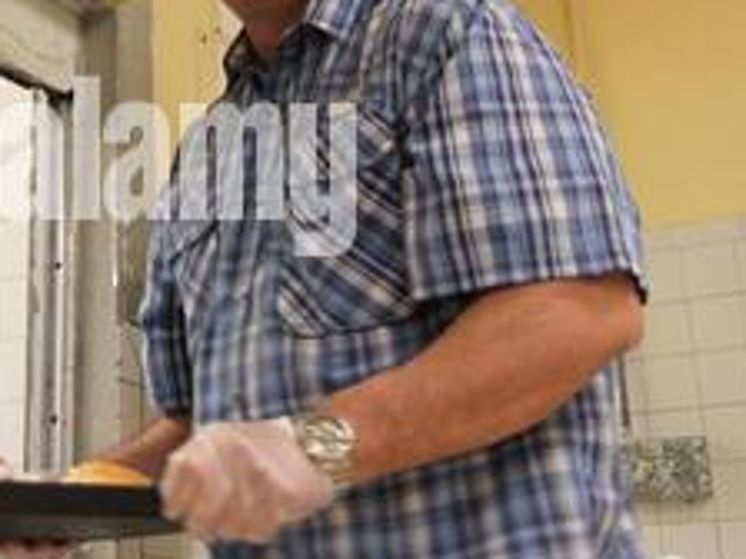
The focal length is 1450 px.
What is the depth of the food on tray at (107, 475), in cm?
112.6
